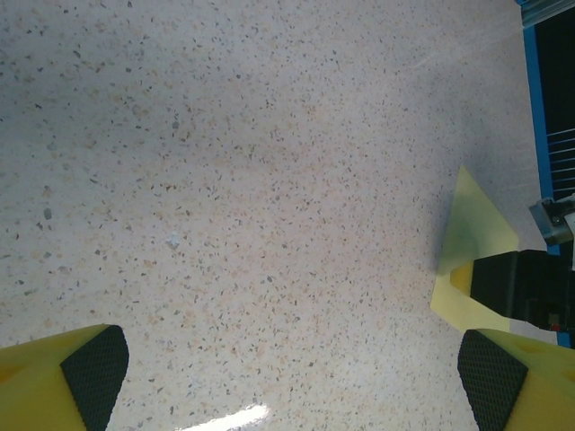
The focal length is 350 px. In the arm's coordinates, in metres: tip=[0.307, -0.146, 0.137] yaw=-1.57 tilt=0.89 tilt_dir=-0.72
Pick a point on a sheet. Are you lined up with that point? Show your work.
Sheet: pixel (481, 229)
Going straight down, the gripper lands at: (146, 304)
Offset right in the image ~ 0.412 m
Offset up in the image ~ 0.073 m
Image right, in the arm's axes = (cos(yaw), sin(yaw)) = (cos(-1.57), sin(-1.57)) = (0.001, -1.000)
Image up, in the arm's axes = (-sin(yaw), cos(yaw)) = (1.000, 0.001)
Move = offset right * image right + offset up * image up = 0.412 * (0.001, -1.000) + 0.073 * (1.000, 0.001) = (0.073, -0.412) m
Goal = tip + move = (0.307, -0.146) + (0.073, -0.412) = (0.380, -0.558) m
Distance to move = sqrt(0.073**2 + (-0.412)**2) = 0.418 m
Lined up (within 0.02 m)? 0.418 >= 0.02, so no
